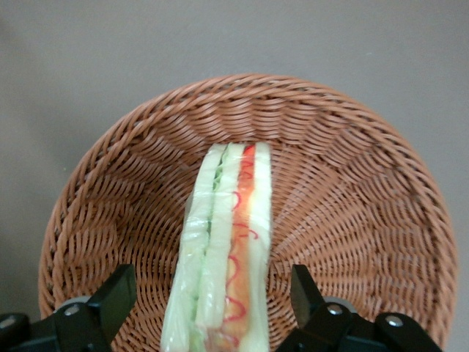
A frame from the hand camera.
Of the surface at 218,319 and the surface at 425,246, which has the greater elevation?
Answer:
surface at 218,319
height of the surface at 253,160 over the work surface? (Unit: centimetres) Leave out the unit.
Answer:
3.9
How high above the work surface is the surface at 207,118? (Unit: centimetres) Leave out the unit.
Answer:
3.7
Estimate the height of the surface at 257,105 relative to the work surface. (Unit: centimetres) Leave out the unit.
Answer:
4.2
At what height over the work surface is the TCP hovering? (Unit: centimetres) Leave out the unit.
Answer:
8.7
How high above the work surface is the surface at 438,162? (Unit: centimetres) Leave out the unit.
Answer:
0.0
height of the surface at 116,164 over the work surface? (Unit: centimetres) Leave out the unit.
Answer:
4.7
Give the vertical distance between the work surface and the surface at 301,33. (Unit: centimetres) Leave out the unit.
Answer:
0.0
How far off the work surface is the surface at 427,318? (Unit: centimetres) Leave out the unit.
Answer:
5.1
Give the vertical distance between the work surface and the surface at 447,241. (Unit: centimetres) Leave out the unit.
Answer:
5.5
